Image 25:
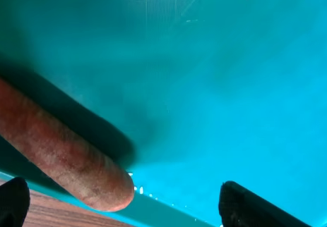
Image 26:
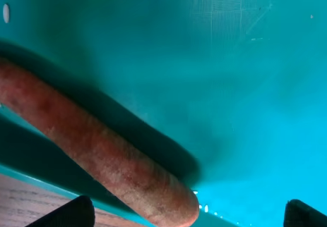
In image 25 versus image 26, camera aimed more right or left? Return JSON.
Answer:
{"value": "right"}
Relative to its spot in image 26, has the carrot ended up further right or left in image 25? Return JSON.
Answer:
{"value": "left"}
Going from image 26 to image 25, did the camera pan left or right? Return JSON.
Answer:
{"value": "right"}
